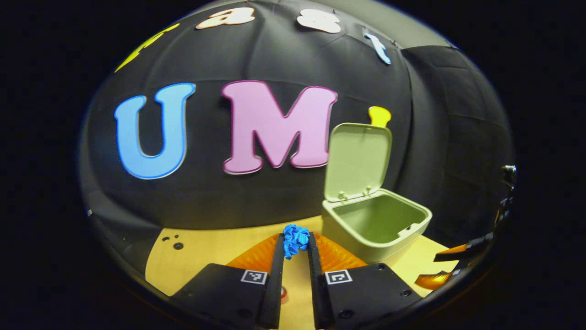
Question: From the camera, how far is the wooden table near (211, 249)? Roughly is fine. Reply in plain English.
Answer: 0.41 m.

Question: From the camera, how far is the green garbage bin near (376, 229)? Roughly is fine. Reply in plain English.
Answer: 0.36 m.

Question: From the camera, how far is the spot at pixel (387, 252)? Roughly is fine. Reply in plain English.
Answer: 0.15 m.

Question: From the camera, how far is the spot at pixel (189, 108)? Roughly is fine. Reply in plain English.
Answer: 0.31 m.

